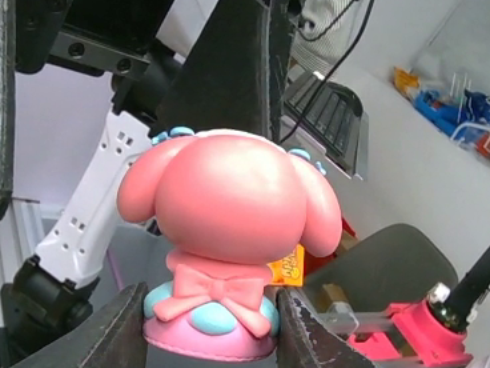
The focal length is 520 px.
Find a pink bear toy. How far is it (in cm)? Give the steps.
Position in the image: (236, 200)
Opposite edges: (229, 131), (229, 360)
Apparent size = 360 - 131 = 229 px
Actual size: about 5.7 cm
Depth = focal length * actual size / apparent size = 520 * 5.7 / 229 = 12.9 cm
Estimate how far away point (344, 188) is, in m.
2.748
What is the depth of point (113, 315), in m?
0.113
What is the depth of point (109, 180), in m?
0.523
